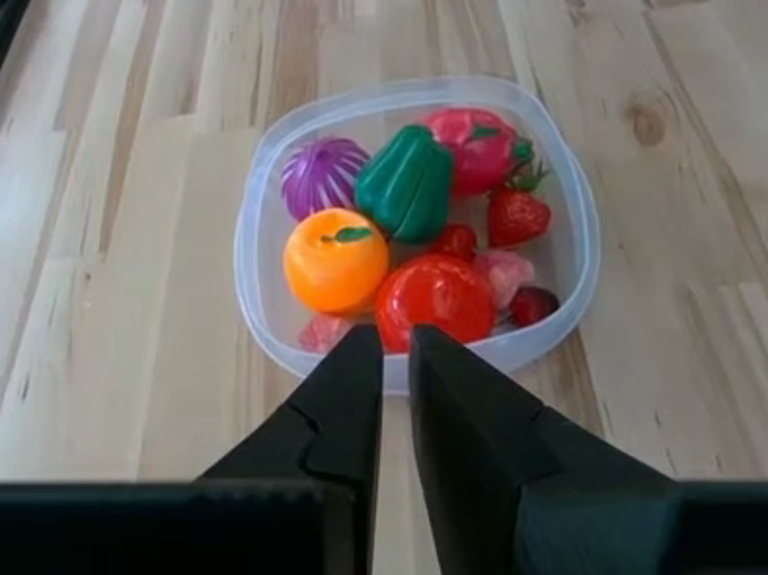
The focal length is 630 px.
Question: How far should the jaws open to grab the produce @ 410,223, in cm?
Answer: 4.7

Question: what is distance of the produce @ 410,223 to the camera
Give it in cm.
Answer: 30.3

